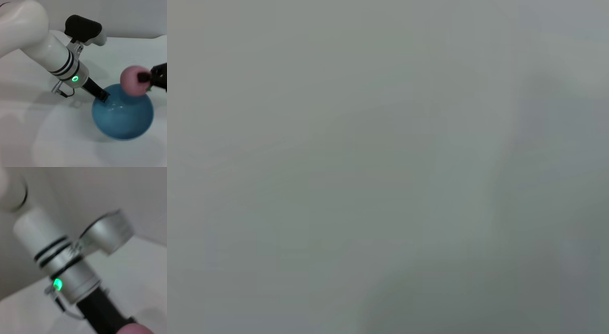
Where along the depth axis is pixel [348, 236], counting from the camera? about 270 mm
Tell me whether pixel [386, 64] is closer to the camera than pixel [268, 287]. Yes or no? no
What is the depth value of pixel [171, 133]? about 266 mm
